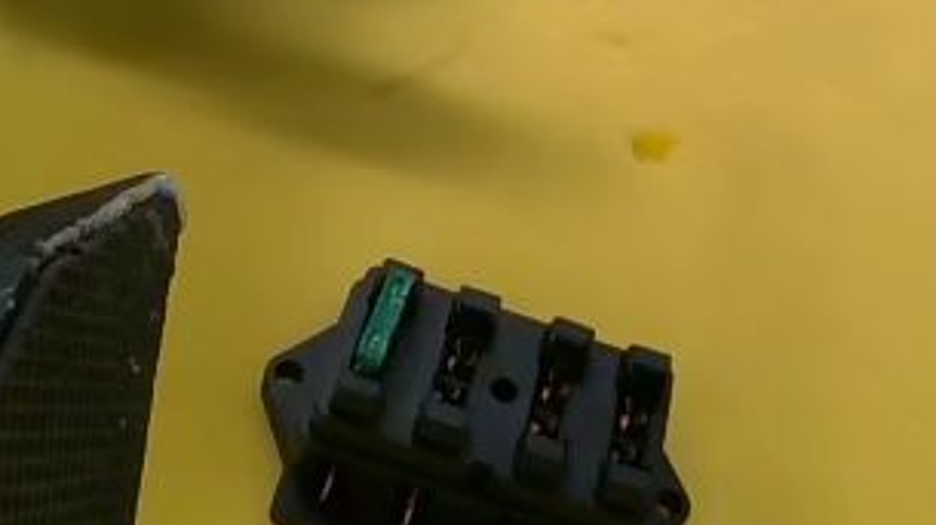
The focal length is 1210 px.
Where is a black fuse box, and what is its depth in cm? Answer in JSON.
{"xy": [468, 443], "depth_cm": 20.4}
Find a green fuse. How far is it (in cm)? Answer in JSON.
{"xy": [385, 317], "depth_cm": 20.7}
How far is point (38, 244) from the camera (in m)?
0.076
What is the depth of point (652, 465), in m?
0.207
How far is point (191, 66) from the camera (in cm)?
28.2
